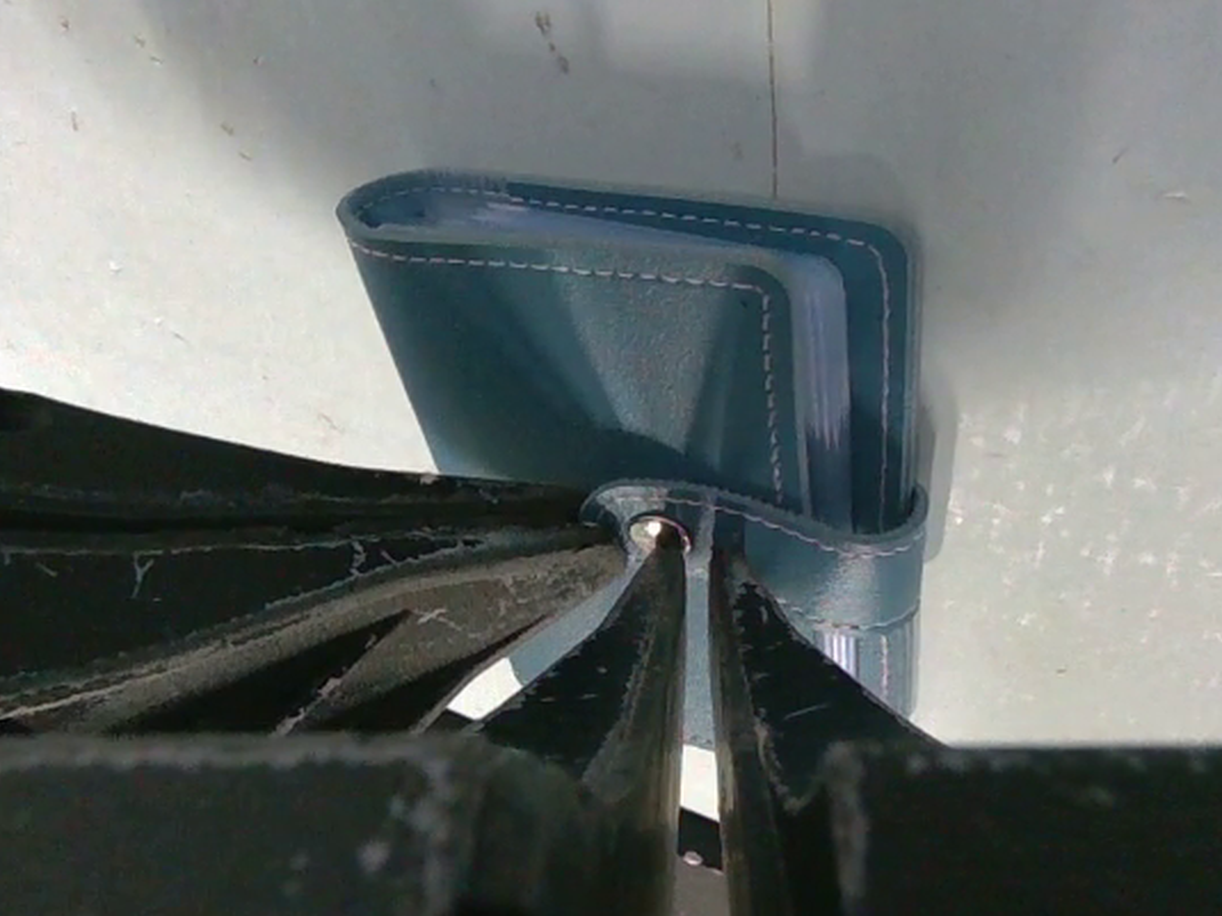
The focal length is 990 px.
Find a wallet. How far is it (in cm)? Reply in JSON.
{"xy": [654, 348], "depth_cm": 12.6}
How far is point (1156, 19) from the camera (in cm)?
9.2
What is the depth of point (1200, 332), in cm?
10.9
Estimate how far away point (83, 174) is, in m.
0.184
